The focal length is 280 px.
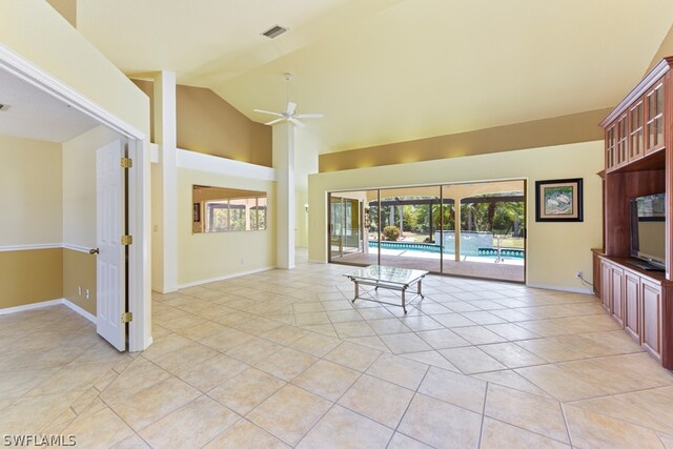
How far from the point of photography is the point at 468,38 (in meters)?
4.32

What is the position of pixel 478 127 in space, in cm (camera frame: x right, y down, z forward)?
(318, -216, 620)

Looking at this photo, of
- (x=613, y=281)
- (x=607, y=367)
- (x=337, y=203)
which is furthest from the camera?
(x=337, y=203)

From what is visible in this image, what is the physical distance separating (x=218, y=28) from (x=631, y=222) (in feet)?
19.8

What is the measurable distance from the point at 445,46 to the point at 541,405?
4.91m

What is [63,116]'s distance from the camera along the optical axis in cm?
310

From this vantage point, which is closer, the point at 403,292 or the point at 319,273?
the point at 403,292

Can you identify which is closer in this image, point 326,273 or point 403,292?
point 403,292

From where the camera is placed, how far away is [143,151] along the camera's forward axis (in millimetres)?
2871

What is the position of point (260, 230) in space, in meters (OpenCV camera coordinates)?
(-1.96, 0.16, 7.16)

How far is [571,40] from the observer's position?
405 cm

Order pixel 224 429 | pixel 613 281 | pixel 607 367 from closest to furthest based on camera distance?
pixel 224 429 → pixel 607 367 → pixel 613 281

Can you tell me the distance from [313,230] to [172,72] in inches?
198

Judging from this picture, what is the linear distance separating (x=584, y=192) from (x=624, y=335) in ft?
8.99

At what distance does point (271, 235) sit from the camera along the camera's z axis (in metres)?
7.48

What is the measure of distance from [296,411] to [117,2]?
179 inches

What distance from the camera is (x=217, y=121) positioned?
6.60 m

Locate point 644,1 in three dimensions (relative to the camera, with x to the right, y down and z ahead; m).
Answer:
(3.81, -2.76, 3.45)

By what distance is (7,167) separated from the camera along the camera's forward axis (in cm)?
394

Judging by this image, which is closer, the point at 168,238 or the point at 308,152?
the point at 168,238

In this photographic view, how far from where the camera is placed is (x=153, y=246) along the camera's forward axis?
204 inches

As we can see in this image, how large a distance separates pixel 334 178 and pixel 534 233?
490cm

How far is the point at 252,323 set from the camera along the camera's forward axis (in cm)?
359
